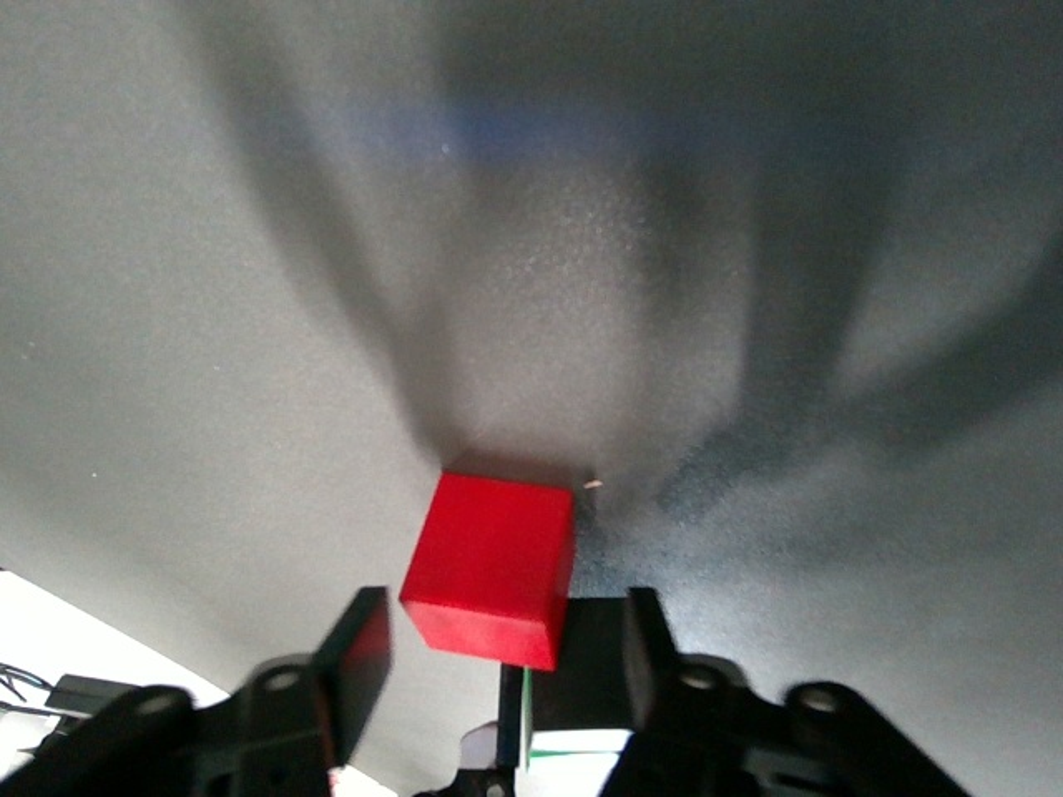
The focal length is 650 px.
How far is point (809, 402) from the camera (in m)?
0.12
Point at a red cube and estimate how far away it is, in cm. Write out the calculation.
Position in the image: (485, 590)
Edge pixels: (474, 654), (503, 482)
Size in pixels = sqrt((503 - 474)**2 + (654 - 482)**2) = 174 px
Physical size ~ 4.1 cm
Distance from the camera = focal length * physical size / size in pixels = 650 * 4.1 / 174 = 15.3 cm
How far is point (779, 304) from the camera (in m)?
0.10
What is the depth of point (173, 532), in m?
0.24
